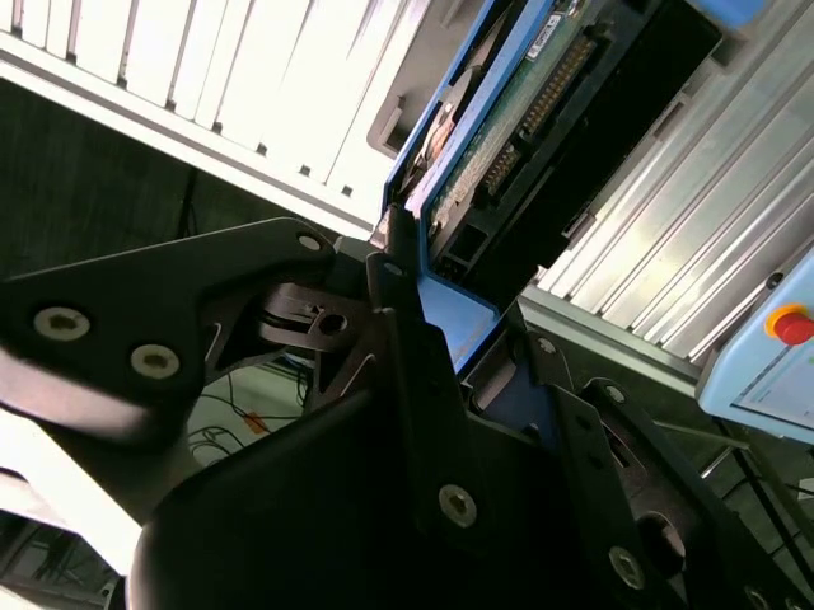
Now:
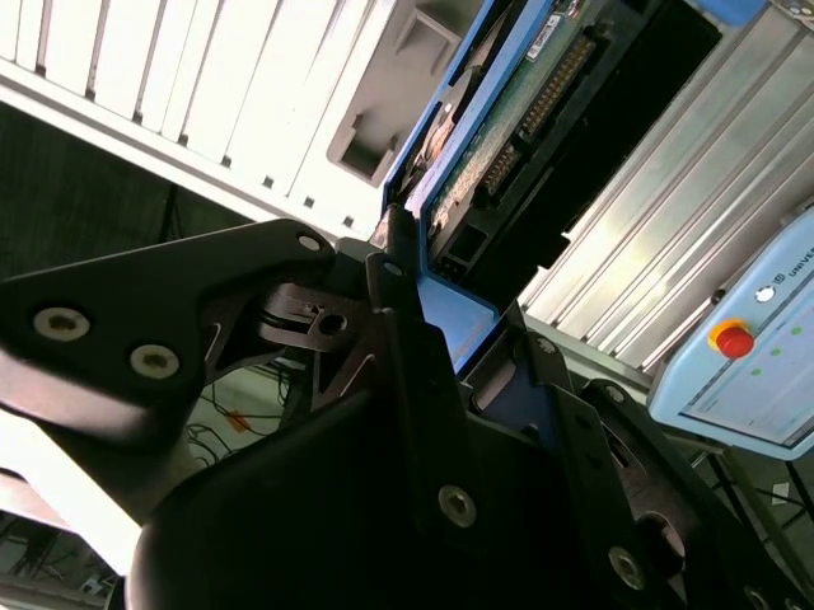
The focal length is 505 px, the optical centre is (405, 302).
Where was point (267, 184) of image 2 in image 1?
[304, 173]
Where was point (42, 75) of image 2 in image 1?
[73, 63]
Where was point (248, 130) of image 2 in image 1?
[285, 115]
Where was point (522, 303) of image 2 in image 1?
[563, 293]
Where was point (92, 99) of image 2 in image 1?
[124, 87]
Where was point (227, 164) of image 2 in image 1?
[262, 152]
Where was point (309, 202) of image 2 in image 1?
[347, 190]
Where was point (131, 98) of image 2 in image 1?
[164, 85]
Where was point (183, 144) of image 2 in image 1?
[217, 132]
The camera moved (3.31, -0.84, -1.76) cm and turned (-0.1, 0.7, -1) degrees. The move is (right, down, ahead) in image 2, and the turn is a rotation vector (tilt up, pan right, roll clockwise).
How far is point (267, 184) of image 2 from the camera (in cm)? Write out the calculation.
In image 1: (304, 173)
Lens distortion: small
With the camera's turn undone = (304, 173) rotated by (0.1, -0.7, 1) degrees = (300, 170)
Shift in x = 300 − 267 = 33 px
Pixels from centre = 300 − 405 = -105 px
Depth = (focal length × move right − pixels from centre × move ahead) / shift = (505 × 3.31 − (-105) × (-1.76)) / 33 = (1671.55 − 184.8) / 33 = 1486.75 / 33 = 45.1 cm
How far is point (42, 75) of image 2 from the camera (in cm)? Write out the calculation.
In image 1: (73, 63)
Lens distortion: small
With the camera's turn undone = (73, 63) rotated by (0.1, -0.7, 1) degrees = (68, 54)
Shift in x = 68 − 42 = 26 px
Pixels from centre = 68 − 405 = -337 px
Depth = (focal length × move right − pixels from centre × move ahead) / shift = (505 × 3.31 − (-337) × (-1.76)) / 26 = (1671.55 − 593.12) / 26 = 1078.43 / 26 = 41.5 cm
